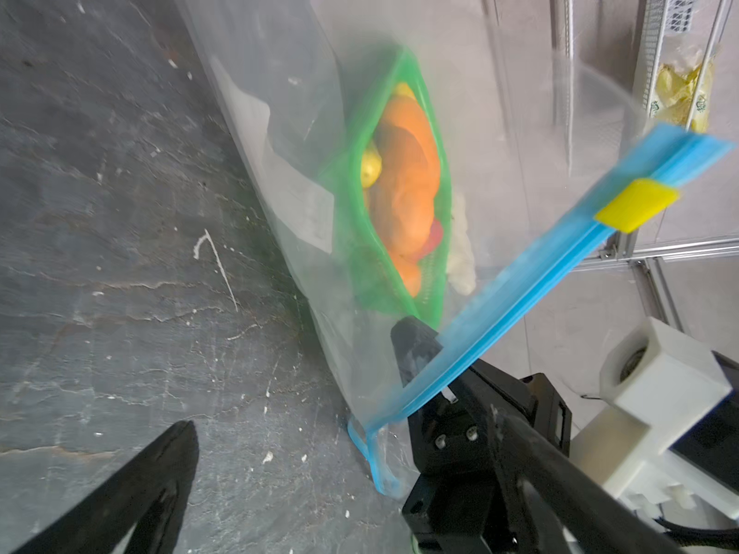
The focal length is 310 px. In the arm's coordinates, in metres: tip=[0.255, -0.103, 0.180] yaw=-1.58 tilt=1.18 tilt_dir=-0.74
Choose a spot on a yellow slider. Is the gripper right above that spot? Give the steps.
Yellow slider: at (636, 203)
Where the gripper would land: (98, 404)
Offset right in the image ~ 0.010 m
Offset up in the image ~ 0.058 m
Image right, in the arm's axes = (cos(yaw), sin(yaw)) = (cos(-1.58), sin(-1.58)) = (-0.009, -1.000)
Image up, in the arm's axes = (-sin(yaw), cos(yaw)) = (1.000, -0.009)
Move = offset right * image right + offset up * image up = 0.010 * (-0.009, -1.000) + 0.058 * (1.000, -0.009) = (0.058, -0.011) m
Target = tip + move = (0.255, -0.103) + (0.058, -0.011) = (0.313, -0.114) m
Distance to move = sqrt(0.058**2 + (-0.011)**2) = 0.059 m
Lined up (within 0.02 m)? 0.059 >= 0.02, so no
